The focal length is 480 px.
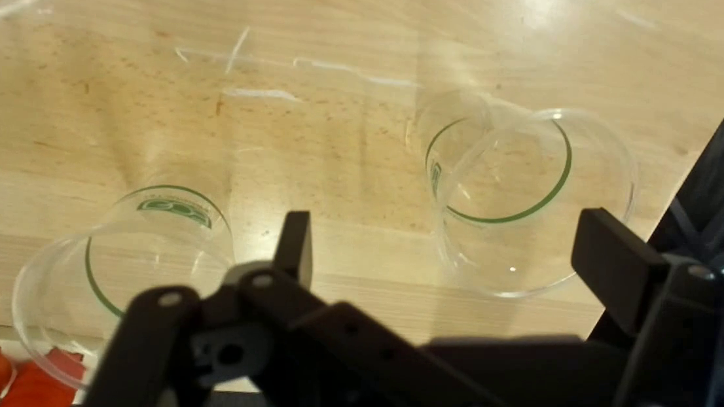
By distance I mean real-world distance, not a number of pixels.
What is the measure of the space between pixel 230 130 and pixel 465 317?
0.22m

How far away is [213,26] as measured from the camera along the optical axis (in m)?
0.25

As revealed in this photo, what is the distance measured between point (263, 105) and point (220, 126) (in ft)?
0.09

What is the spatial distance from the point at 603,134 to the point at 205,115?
0.25 m

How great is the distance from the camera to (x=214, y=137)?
0.918 ft

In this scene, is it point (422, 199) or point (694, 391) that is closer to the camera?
point (694, 391)

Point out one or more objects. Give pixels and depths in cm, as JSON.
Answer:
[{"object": "back cup", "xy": [158, 253], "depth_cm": 31.0}]

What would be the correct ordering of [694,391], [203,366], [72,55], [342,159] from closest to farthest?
[694,391] < [203,366] < [72,55] < [342,159]

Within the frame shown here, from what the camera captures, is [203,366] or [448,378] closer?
[448,378]

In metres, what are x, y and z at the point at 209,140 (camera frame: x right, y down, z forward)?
(-0.088, -0.037, 0.280)

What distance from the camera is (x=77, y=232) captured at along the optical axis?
0.29 meters

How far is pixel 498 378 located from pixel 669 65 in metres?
0.29

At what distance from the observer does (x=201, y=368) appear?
0.10m

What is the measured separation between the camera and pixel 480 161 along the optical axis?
312mm

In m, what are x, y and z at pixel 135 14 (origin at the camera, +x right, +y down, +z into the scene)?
(-0.113, -0.094, 0.242)

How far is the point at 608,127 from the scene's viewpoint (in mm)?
313

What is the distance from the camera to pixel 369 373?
77 millimetres

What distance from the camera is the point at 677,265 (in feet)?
0.36
